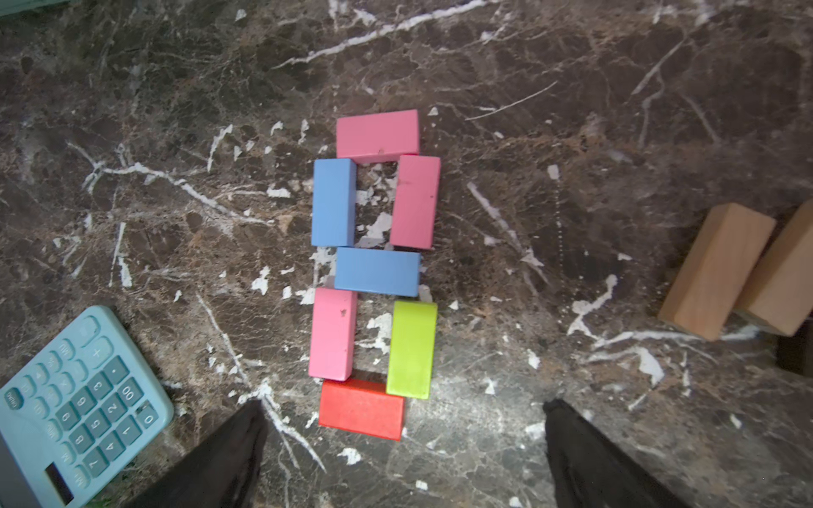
Query: Looking from the camera, should the label 'the bare wood block at pixel (735, 231) is on the right of the green block at pixel (410, 346)' be rejected?
A: yes B: no
Result: B
Query: After rotating the image 360 degrees, does the bare wood block at pixel (735, 231) appear to the left of the green block at pixel (410, 346)?
A: no B: yes
Result: A
